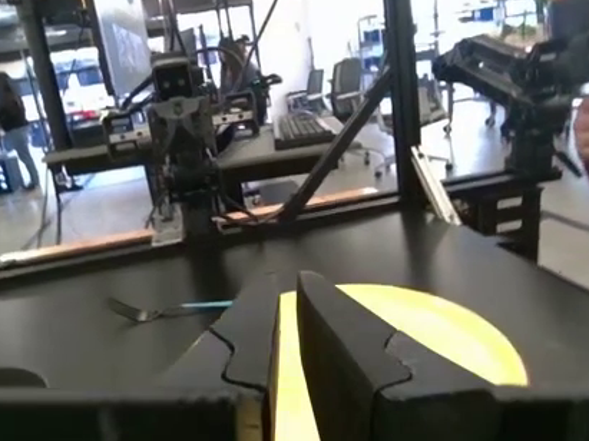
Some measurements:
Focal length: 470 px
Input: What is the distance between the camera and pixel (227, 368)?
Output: The depth is 6.2 centimetres.
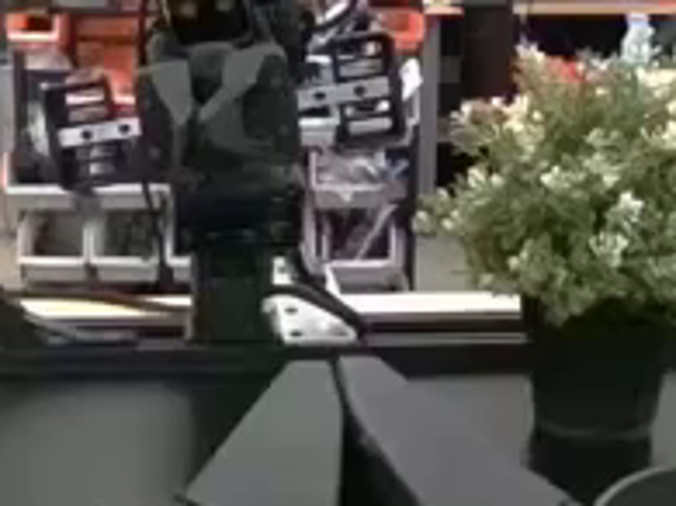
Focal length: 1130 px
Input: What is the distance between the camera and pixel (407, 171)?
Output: The depth is 235.2 centimetres.
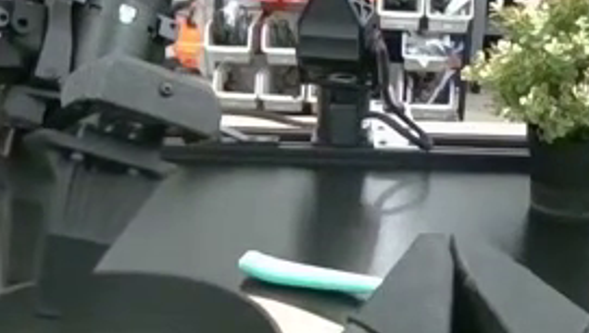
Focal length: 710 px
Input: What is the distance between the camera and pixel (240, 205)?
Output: The depth is 61.3 centimetres.
